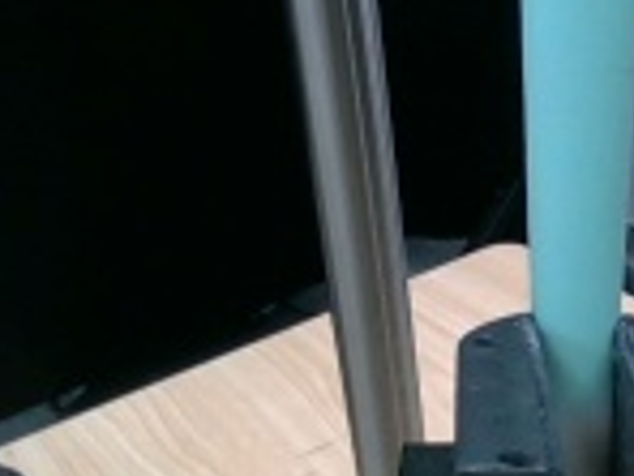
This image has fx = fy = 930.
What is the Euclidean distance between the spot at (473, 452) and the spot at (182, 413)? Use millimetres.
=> 591 millimetres
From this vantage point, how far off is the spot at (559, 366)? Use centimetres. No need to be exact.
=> 9 centimetres
